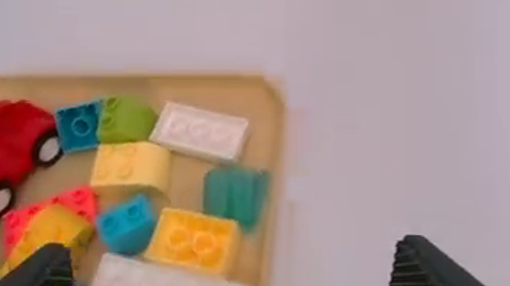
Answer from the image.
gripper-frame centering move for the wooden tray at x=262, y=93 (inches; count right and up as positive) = (+1, -5)
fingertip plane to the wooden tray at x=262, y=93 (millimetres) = 292
